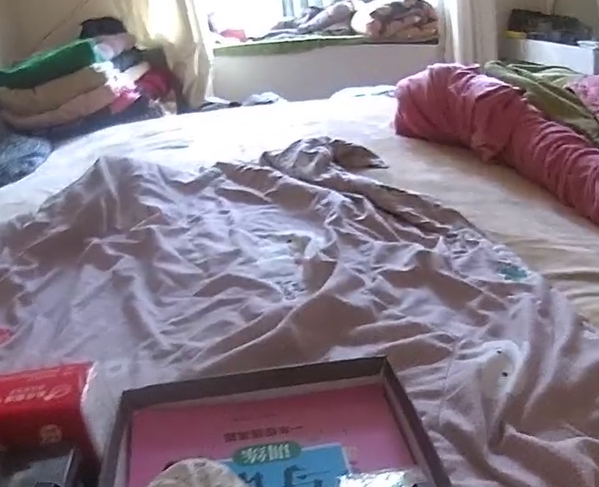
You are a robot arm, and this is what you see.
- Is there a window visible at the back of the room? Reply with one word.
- Yes
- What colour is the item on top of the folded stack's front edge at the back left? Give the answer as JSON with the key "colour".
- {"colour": "green"}
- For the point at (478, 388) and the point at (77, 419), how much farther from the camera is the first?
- 81 mm
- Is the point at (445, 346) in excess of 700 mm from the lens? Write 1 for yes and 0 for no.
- 0
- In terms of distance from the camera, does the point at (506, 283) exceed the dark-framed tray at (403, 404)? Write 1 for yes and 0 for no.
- 1
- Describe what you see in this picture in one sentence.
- A rumpled, pale mauve cloth is spread over a bed, with a dark-edged tray and a red package in the foreground, a rolled pink bedding item on the right, and folded bedding stacked at the back left.
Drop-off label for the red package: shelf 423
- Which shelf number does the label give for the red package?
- The label gives shelf 423 for the red package.
